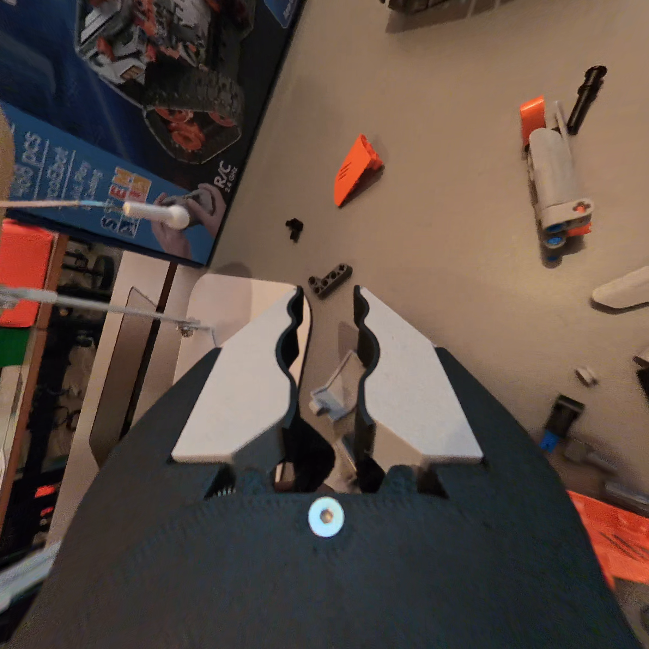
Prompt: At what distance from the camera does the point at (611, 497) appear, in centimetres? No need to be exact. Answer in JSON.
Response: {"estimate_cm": 11}

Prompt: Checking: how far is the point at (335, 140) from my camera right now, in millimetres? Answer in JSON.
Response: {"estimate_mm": 209}

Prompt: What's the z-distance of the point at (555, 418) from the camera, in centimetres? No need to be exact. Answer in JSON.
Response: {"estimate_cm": 12}

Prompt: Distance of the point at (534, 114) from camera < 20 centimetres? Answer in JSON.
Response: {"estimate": true}

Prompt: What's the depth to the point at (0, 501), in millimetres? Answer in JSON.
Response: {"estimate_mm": 1381}

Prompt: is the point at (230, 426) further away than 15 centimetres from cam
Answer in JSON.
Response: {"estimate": false}

